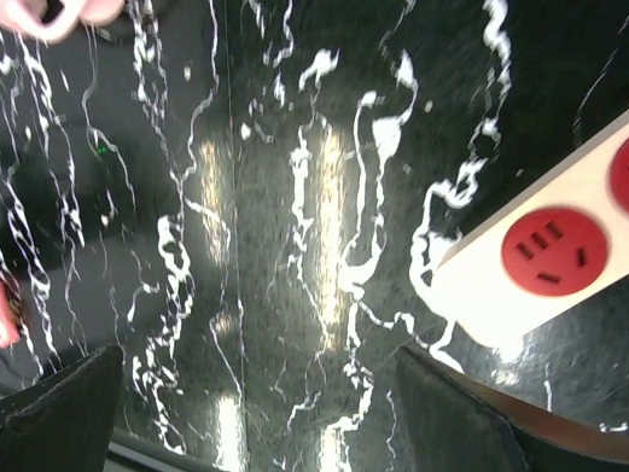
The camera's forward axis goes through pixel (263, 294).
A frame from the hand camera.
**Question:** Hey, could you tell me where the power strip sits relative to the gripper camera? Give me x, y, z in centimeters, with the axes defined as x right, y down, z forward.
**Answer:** (11.7, -2.2, 18.0)

